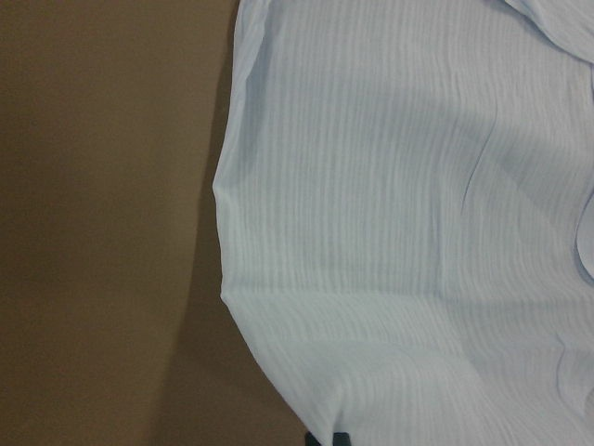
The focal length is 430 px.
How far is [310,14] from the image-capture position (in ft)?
0.848

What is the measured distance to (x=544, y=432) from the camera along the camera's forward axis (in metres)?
0.264

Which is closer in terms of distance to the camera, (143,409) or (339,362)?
(339,362)

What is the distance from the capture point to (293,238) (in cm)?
25.5

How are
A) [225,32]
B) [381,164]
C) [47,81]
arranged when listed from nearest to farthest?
[47,81] → [225,32] → [381,164]

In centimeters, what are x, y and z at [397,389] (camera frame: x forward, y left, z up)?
(17.9, -4.2, -6.8)

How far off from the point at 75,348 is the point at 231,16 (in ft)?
0.665

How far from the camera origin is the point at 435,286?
0.275 m

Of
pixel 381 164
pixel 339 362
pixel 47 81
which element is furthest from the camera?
pixel 381 164

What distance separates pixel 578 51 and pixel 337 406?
0.304 metres

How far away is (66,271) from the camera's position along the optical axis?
22.7cm

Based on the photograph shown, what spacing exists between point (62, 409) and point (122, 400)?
0.030 metres

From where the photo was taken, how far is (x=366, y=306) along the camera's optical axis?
0.855 ft

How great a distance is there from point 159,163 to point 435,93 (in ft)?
0.578

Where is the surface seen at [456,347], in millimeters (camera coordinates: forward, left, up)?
(275, -101, -78)

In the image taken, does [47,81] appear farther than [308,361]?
Yes

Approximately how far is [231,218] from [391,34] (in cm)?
15.2

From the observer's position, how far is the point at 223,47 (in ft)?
0.811

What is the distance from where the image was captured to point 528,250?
0.961 ft

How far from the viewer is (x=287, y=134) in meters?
0.254

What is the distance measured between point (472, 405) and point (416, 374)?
0.041 meters

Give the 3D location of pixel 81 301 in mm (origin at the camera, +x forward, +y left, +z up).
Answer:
(228, 114, -40)
